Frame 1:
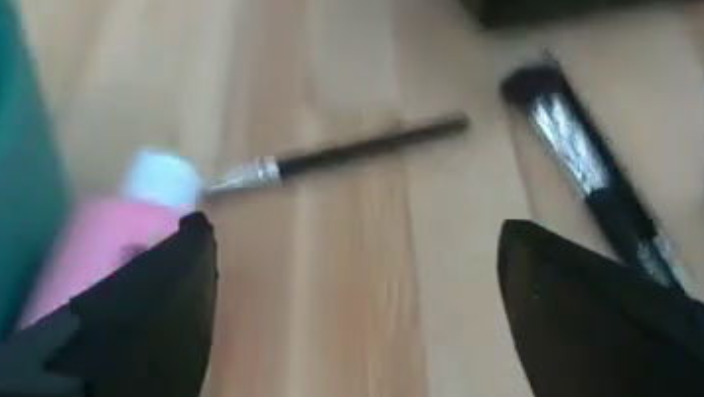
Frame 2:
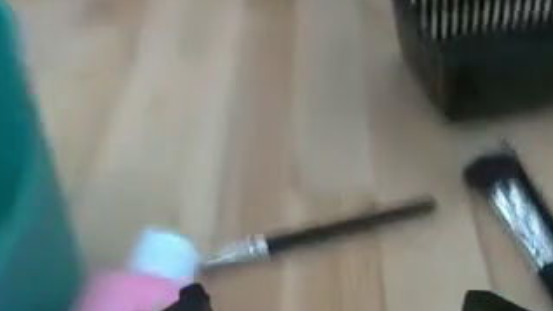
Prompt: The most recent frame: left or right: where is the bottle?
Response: left

